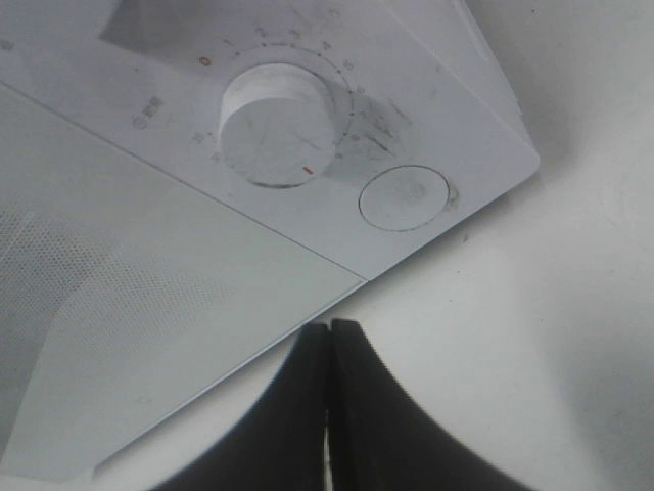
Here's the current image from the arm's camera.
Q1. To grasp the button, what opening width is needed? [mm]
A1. 35 mm

